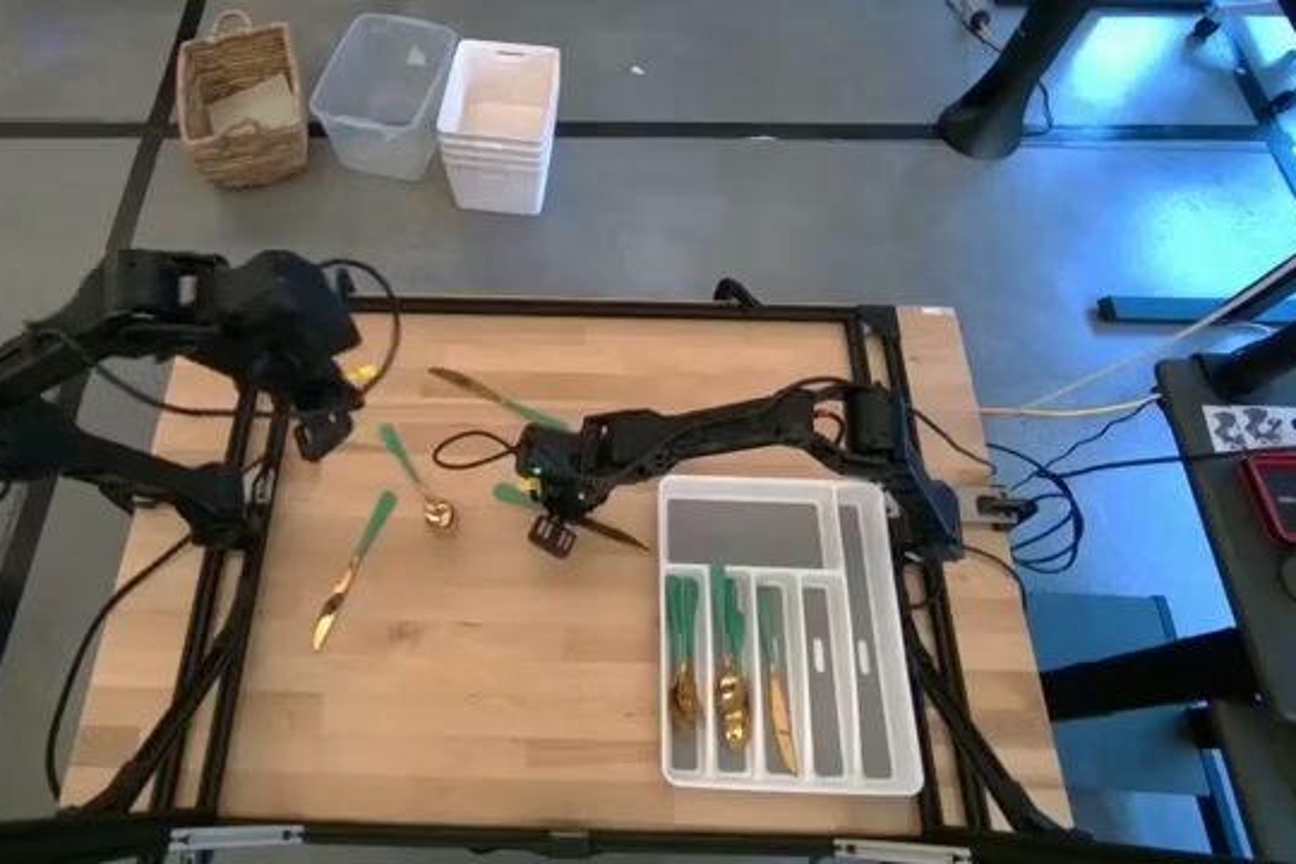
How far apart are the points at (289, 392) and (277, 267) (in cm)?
14.6
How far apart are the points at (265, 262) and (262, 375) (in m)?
0.125
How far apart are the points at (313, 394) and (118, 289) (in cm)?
18.9
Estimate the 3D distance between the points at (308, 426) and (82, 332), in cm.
18.6
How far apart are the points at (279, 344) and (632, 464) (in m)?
0.373
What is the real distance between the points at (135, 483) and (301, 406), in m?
0.254
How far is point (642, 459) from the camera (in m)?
0.814
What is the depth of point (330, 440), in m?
0.672
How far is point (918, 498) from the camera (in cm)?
83.8
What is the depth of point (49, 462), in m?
0.714
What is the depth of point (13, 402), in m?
0.637
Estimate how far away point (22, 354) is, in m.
0.605
